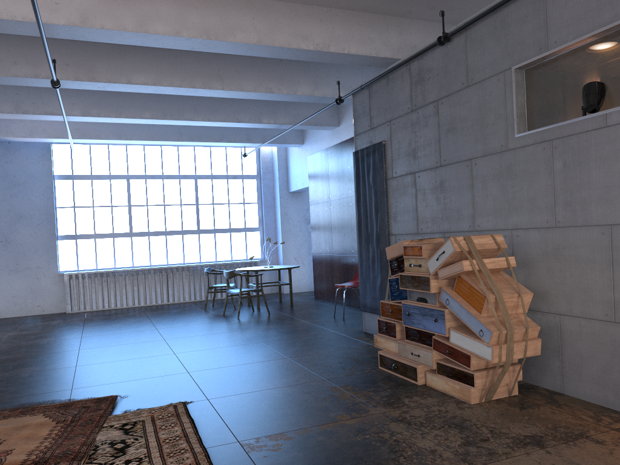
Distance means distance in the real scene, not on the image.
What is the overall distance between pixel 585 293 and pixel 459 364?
43.2 inches

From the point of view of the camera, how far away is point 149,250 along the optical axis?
12450 mm

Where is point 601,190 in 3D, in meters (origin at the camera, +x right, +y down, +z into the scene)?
(1.94, -0.39, 3.86)

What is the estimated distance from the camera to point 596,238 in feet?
12.9

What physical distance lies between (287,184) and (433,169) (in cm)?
787

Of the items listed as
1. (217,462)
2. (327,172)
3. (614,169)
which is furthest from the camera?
(327,172)

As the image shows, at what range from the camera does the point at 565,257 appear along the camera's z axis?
4.20m

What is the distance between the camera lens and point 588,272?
13.2 feet

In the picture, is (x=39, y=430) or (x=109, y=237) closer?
(x=39, y=430)

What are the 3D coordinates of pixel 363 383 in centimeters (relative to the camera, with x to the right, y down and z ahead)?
(28, 127, 487)

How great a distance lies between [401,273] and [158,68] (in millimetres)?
4490

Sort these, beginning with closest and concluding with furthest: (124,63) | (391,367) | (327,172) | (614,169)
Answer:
(614,169) → (391,367) → (124,63) → (327,172)

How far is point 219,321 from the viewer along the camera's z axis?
359 inches

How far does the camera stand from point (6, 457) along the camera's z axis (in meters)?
3.45

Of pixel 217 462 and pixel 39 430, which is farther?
pixel 39 430

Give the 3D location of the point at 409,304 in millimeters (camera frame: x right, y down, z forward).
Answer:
(708, 559, 4941)

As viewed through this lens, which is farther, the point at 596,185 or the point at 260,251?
the point at 260,251

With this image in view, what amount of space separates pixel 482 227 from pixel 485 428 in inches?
81.2

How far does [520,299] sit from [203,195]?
1002 centimetres

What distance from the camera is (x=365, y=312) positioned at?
7.43 metres

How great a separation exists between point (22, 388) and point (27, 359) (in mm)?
1621

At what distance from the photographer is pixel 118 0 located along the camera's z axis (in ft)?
17.2

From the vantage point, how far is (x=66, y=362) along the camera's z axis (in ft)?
21.2
